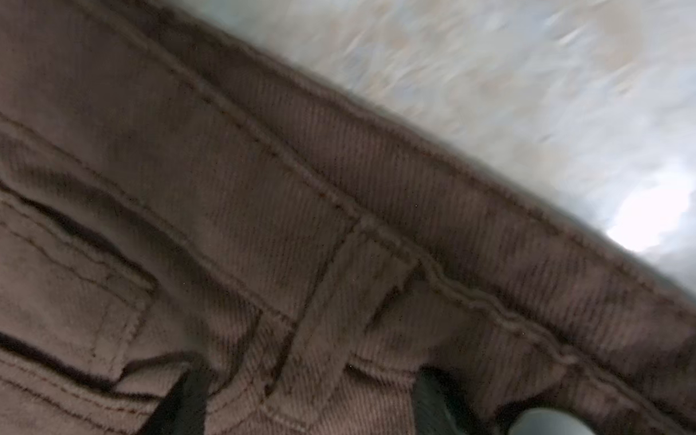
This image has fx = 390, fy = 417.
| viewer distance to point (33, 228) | 10.5 cm |
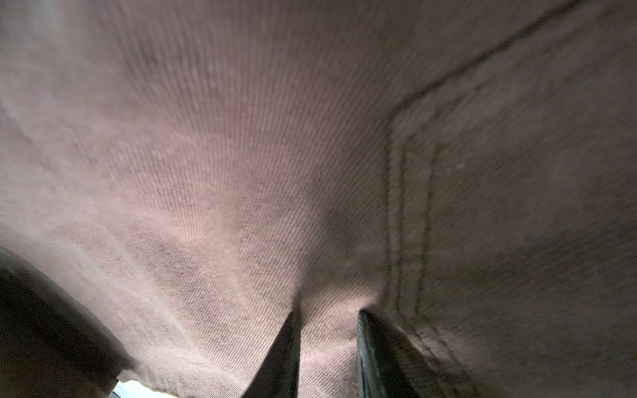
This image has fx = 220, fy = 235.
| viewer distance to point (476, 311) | 6.8 cm |
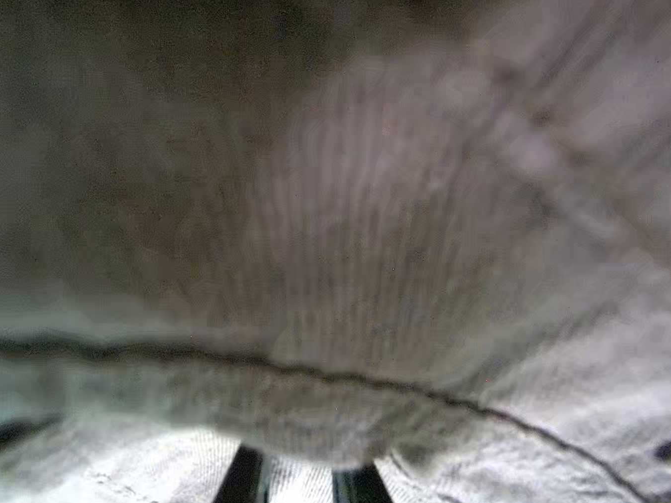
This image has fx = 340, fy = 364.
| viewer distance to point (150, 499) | 11.3 cm |
